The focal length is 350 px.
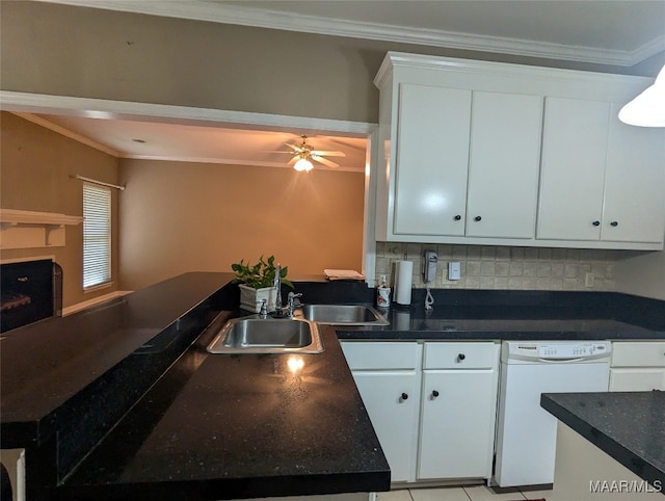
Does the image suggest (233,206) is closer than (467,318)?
No

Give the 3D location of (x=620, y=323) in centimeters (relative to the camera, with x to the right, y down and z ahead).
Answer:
(167, 43, 201)

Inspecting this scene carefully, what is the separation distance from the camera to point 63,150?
4121 millimetres

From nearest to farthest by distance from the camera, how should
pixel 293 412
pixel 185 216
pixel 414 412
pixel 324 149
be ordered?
pixel 293 412 < pixel 414 412 < pixel 324 149 < pixel 185 216

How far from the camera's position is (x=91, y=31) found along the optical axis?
1964mm

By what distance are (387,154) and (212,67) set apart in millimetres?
1173

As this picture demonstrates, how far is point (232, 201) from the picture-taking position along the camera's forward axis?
220 inches

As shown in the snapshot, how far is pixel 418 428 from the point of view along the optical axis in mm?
1804

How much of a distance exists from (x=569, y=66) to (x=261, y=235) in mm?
4445

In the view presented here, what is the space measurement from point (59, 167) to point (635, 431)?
530cm

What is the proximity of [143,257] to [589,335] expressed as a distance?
5691 mm

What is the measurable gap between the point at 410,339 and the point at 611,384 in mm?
1153

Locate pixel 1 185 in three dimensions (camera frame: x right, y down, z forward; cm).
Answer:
(-315, -62, 329)

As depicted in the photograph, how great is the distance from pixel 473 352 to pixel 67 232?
186 inches

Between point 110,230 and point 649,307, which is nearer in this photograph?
point 649,307

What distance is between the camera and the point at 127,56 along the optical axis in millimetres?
2000

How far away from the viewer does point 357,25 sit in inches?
83.4

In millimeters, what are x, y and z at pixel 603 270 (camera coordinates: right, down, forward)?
(1971, 148, 2520)

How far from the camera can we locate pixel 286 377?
1.14 meters

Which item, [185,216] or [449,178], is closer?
[449,178]

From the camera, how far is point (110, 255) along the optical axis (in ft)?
17.3

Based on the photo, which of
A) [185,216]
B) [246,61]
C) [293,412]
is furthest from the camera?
[185,216]

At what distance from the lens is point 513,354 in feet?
5.87
